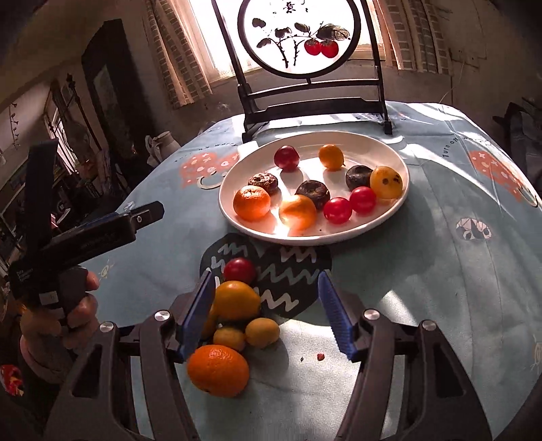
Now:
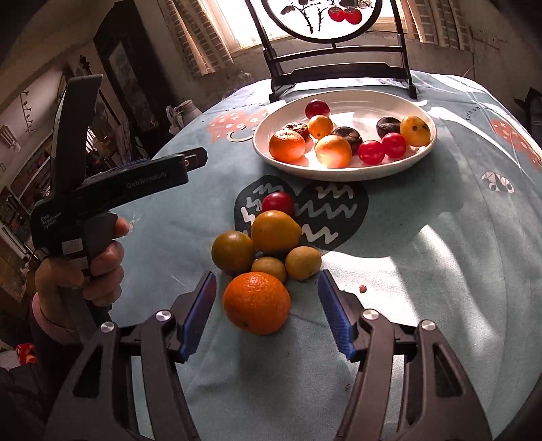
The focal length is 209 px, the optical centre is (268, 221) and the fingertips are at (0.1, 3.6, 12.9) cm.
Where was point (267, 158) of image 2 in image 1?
[229, 219]
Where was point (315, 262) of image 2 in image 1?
[273, 333]
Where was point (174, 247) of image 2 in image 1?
[145, 302]
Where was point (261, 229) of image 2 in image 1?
[222, 300]
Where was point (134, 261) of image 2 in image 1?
[108, 313]
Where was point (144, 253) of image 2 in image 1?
[117, 306]
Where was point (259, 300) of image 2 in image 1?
[220, 370]
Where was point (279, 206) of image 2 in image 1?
[241, 274]
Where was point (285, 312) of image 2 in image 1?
[245, 379]
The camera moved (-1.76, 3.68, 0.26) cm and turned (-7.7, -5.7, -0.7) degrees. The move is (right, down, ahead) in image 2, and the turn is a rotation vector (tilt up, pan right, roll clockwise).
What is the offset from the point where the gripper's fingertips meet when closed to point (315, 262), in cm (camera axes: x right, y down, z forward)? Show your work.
In image 1: (273, 333)
Lens distortion: too large to triangulate
Depth by eye ≈ 15.2 cm
Right of the camera ≈ 3.6 cm
Down from the camera ≈ 3.0 cm
From the fingertips = (right, down, depth) − fingertips = (3.6, 3.0, 15.2) − (0.1, 3.6, 12.9) = (3.5, -0.6, 2.3) cm
Between the fingers? no
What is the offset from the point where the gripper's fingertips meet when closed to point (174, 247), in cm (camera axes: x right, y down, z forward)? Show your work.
In image 1: (145, 302)
Lens distortion: too large to triangulate
Depth by eye ≈ 23.7 cm
Right of the camera ≈ -11.6 cm
Down from the camera ≈ 3.1 cm
From the fingertips = (right, down, depth) − fingertips = (-11.6, 3.1, 23.7) − (0.1, 3.6, 12.9) = (-11.7, -0.5, 10.8) cm
Between the fingers? no
